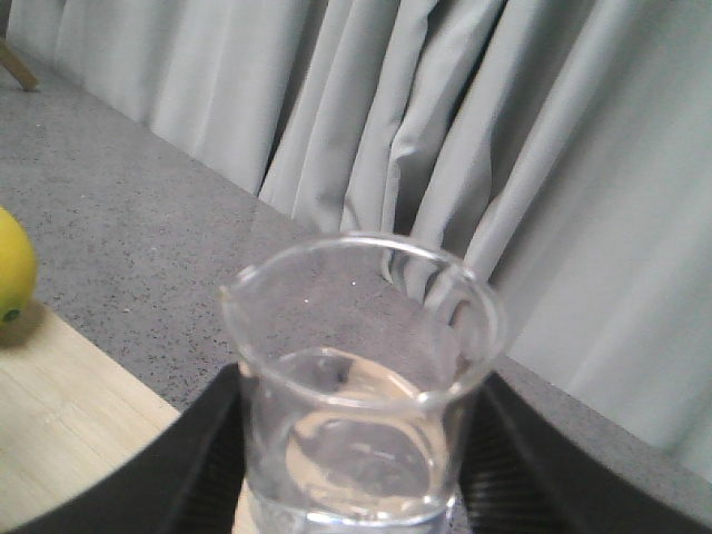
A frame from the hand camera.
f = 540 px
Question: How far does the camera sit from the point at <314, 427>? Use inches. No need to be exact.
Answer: Approximately 4 inches

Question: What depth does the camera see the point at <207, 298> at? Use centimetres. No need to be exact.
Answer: Approximately 43 centimetres

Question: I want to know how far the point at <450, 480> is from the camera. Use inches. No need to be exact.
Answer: Approximately 4 inches

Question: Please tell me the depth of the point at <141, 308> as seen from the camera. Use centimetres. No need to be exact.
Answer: Approximately 39 centimetres

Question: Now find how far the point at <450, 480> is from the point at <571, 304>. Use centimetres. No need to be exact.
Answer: Approximately 46 centimetres

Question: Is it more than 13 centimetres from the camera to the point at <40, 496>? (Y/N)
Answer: Y

